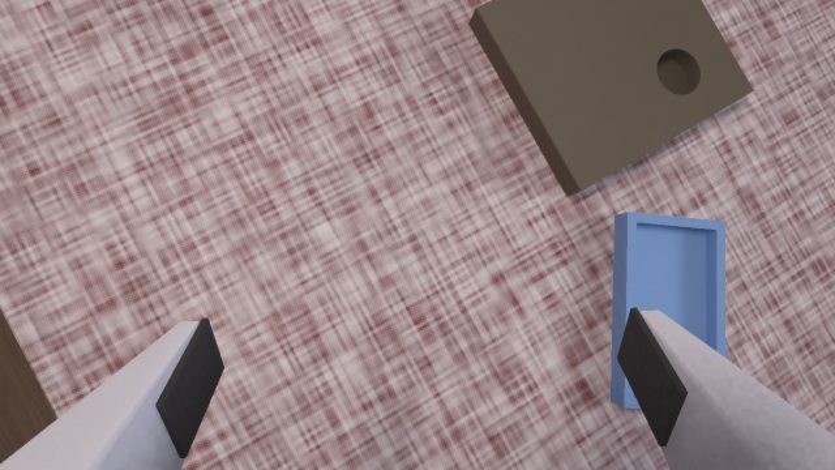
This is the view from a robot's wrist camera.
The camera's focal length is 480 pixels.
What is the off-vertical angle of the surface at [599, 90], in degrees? 90 deg
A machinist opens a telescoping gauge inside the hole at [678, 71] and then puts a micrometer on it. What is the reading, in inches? 1.1 in
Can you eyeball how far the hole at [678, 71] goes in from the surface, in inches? 0.4 in
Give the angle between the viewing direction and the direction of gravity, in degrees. 10 deg
